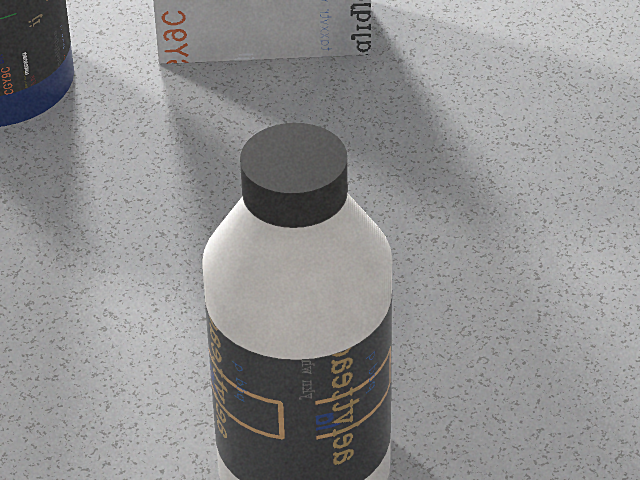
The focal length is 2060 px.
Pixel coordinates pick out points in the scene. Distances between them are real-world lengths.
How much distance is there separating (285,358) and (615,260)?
0.18 metres

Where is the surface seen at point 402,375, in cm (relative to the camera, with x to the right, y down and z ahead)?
(2.8, 4.5, 69.0)

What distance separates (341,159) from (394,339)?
0.14 meters

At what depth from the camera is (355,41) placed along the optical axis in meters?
0.81

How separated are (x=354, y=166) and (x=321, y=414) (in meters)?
0.18

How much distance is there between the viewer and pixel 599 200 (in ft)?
2.47

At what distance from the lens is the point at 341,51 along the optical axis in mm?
814

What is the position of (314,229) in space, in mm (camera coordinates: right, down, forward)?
(-2, -3, 575)

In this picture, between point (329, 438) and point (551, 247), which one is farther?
point (551, 247)

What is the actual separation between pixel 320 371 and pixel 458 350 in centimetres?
11.4

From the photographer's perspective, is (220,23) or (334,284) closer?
(334,284)

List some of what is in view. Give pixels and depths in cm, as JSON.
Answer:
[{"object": "bottle", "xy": [299, 318], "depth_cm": 58.0}]

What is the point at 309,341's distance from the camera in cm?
58.5

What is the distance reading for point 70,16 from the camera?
33.01 inches

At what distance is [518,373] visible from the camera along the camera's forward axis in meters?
0.69

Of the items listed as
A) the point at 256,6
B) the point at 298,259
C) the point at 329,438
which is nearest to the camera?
the point at 298,259

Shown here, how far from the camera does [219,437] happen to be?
2.095ft

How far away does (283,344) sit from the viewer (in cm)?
58.6
